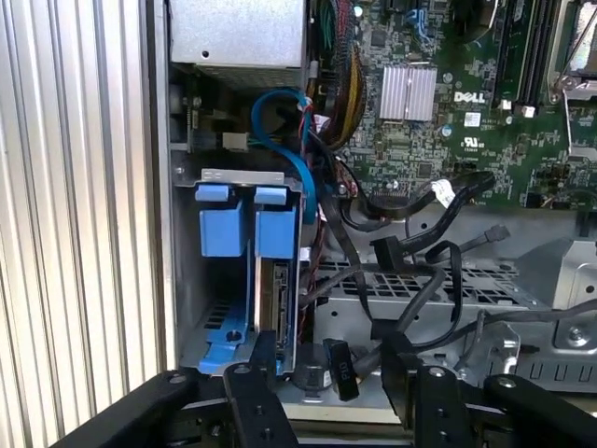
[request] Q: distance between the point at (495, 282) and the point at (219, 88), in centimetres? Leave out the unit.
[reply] 27.1
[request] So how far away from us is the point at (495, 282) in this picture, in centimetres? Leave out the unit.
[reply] 31.6
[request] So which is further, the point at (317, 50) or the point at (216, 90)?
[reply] point at (317, 50)
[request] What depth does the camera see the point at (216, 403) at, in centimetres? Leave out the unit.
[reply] 9.7
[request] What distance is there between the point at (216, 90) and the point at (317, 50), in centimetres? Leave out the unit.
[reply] 12.0
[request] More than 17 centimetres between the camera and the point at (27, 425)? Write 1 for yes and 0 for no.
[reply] 1
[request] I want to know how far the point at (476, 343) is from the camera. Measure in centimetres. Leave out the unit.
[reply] 22.2
